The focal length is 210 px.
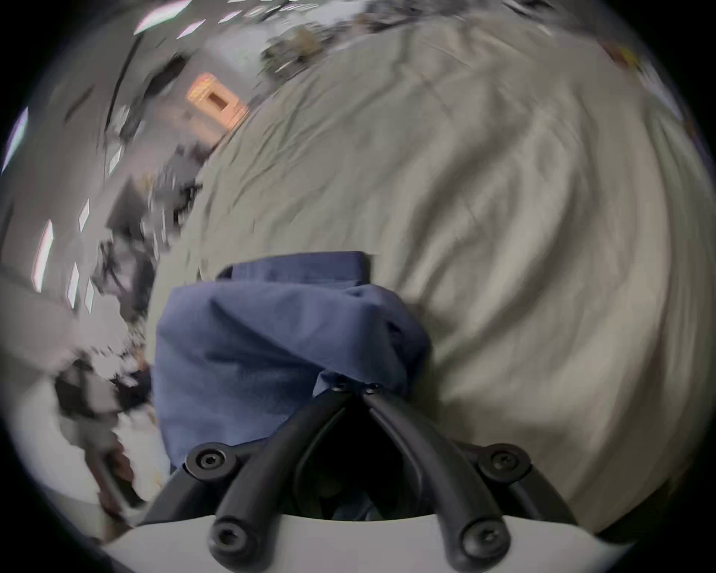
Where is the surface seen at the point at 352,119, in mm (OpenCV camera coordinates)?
(-4, -145, 148)

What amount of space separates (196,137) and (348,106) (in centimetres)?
785.9

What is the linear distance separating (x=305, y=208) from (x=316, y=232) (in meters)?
0.026

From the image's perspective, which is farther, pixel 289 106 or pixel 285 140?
pixel 289 106

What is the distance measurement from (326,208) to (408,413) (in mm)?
122

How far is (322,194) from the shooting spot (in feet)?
0.443

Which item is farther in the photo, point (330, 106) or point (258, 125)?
point (258, 125)

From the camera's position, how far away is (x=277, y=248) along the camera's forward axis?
0.146 meters

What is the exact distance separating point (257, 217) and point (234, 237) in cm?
4.4

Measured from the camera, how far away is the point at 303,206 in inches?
5.62

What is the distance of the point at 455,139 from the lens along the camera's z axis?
0.093 meters

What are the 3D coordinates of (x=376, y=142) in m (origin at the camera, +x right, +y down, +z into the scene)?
(0.012, -0.099, 0.124)

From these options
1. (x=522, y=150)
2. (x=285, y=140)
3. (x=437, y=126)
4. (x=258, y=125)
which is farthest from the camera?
(x=258, y=125)

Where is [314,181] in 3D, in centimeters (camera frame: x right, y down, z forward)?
(-3.2, -7.8, 14.4)

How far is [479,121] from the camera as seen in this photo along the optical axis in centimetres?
8.7

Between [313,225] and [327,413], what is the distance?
4.29 inches

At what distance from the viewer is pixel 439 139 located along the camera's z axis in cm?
9.9

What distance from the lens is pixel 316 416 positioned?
2.68 inches

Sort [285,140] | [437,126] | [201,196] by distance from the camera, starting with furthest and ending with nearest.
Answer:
1. [201,196]
2. [285,140]
3. [437,126]

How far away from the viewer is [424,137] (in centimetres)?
10.5

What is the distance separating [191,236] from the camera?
359 mm

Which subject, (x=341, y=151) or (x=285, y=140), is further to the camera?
(x=285, y=140)
